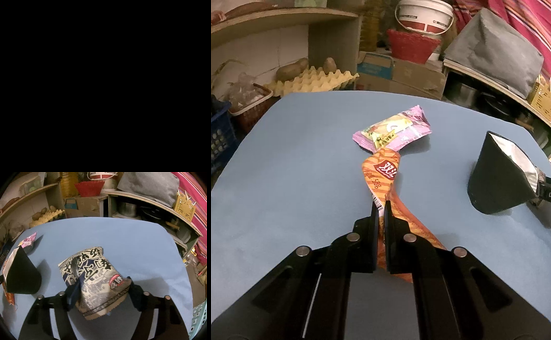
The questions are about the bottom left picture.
Between the black-and-white snack bag located at (93, 275) and the surface at (81, 238), the one more in the foreground is the black-and-white snack bag located at (93, 275).
The estimated distance from the black-and-white snack bag located at (93, 275) to the surface at (140, 256) is 10.0 centimetres.
Relative to the camera, the surface at (66, 198) sits at a depth of 45.5 centimetres.
The surface at (46, 267) and the surface at (66, 198) sit about 60.6 centimetres from each other.
